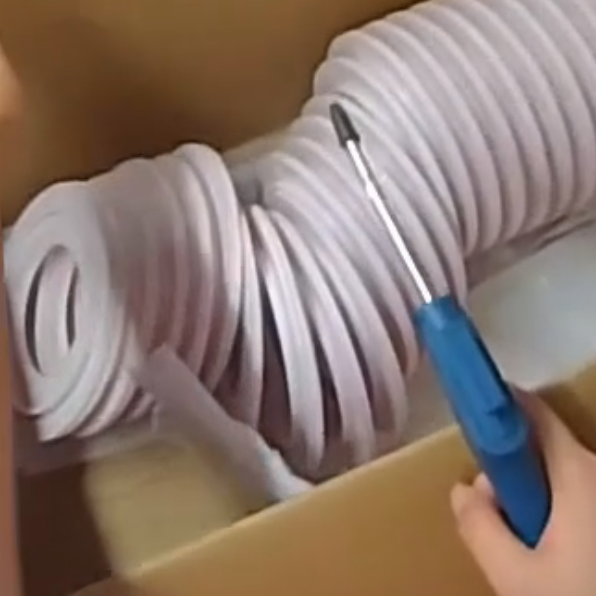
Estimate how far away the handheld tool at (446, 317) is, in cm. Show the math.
Edges: (331, 105), (543, 532)
Physical size across the line of sight ~ 18.6 cm
Size in pixels = sqrt((543 - 331)**2 + (532 - 105)**2) = 477 px
Focal length ~ 1150 px
Depth = focal length * physical size / size in pixels = 1150 * 18.6 / 477 = 44.8 cm
